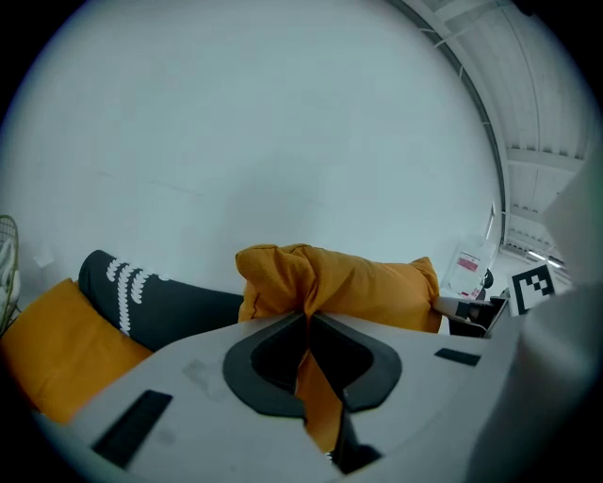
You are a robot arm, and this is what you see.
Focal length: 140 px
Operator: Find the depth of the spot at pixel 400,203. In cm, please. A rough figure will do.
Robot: About 50 cm.
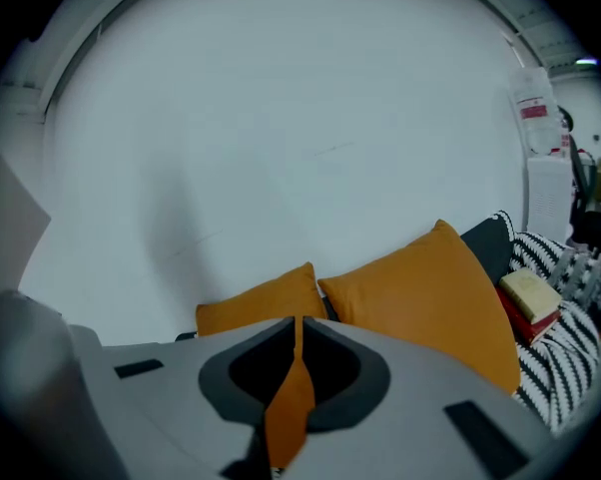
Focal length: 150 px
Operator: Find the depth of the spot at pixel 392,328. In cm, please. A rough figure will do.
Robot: About 23 cm.
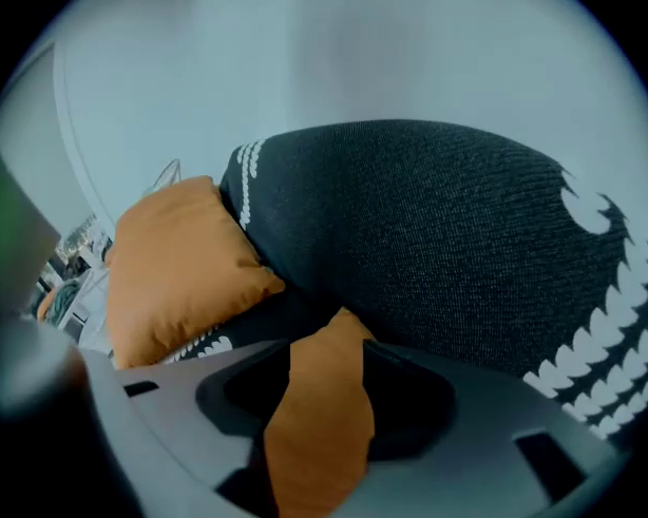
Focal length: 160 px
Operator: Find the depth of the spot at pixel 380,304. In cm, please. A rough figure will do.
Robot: About 16 cm.
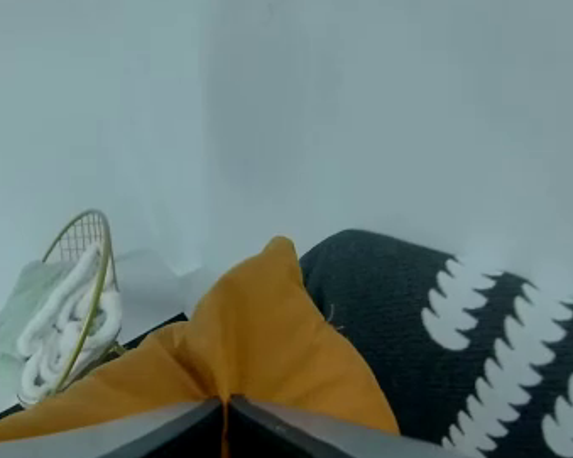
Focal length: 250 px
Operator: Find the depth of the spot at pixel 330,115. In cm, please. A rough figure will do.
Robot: About 27 cm.
